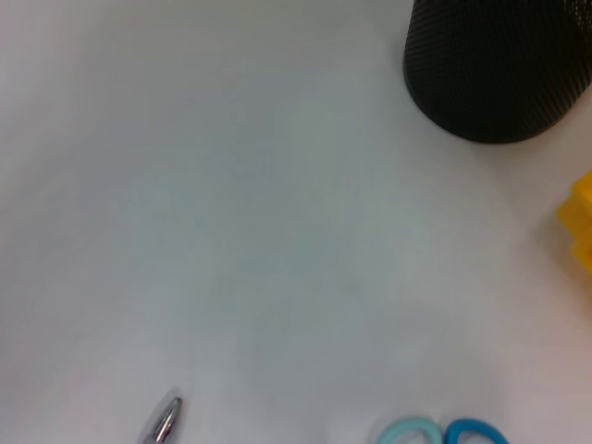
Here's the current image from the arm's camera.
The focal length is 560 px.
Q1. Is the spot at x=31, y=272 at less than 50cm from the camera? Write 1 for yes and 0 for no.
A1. 1

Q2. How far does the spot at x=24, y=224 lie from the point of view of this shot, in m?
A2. approx. 0.252m

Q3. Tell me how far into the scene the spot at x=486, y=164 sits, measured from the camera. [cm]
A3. approx. 24.5cm

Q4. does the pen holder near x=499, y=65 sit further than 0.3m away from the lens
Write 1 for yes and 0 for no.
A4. 0

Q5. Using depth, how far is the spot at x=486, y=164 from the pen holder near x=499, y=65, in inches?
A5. approx. 2.3in

